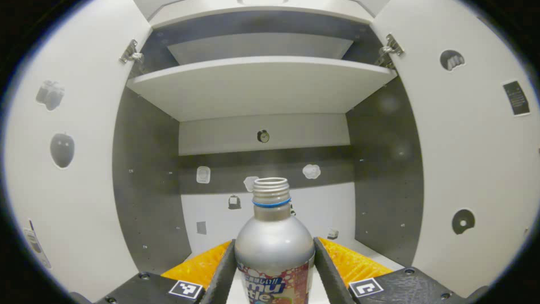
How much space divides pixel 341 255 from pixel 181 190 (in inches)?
16.76

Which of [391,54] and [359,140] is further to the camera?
[359,140]

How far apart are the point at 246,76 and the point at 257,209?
0.253 m

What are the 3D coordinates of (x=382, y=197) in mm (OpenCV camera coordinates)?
(239, 107, 321)

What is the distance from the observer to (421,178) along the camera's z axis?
21.0 cm

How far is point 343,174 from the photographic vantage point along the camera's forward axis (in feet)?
1.478

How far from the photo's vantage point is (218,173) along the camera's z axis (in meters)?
0.433

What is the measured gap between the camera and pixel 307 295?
102mm

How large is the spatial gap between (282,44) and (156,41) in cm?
29.6

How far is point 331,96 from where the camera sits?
37.3 cm

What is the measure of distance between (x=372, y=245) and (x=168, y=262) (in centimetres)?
46.8

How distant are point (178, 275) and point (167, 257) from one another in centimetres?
30.4

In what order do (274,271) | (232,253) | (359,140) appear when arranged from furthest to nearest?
(359,140), (232,253), (274,271)

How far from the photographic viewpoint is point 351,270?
0.076 m

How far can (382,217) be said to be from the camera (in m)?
0.315

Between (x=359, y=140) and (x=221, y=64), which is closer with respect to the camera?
(x=221, y=64)

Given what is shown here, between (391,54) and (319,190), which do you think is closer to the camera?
(391,54)

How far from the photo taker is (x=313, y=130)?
1.539 ft

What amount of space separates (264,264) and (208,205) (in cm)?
36.6

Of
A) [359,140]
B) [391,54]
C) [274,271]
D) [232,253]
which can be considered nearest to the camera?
[274,271]

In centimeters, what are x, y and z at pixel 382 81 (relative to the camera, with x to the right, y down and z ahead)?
(21.9, -16.2, 28.5)

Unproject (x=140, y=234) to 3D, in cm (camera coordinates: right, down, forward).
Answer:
(-21.8, 15.1, 21.6)

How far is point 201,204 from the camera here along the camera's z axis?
41.6cm
